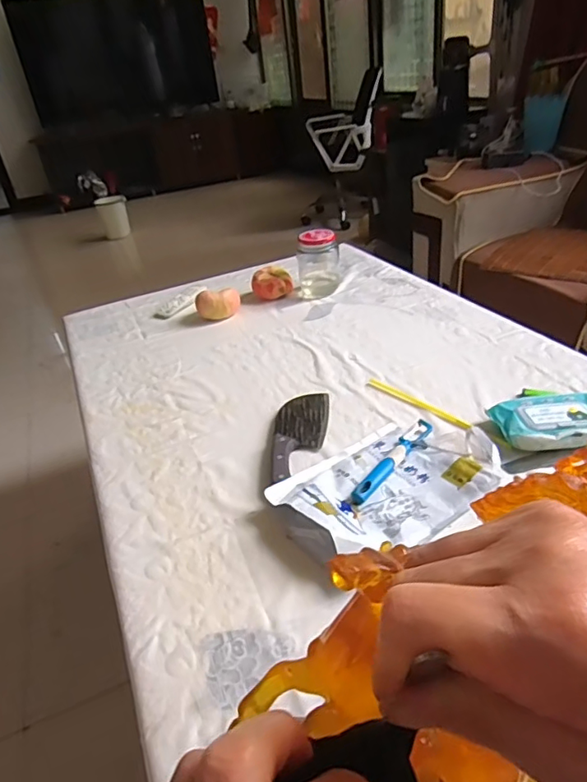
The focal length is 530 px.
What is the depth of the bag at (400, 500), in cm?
67.2
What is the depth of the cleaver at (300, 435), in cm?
79.1
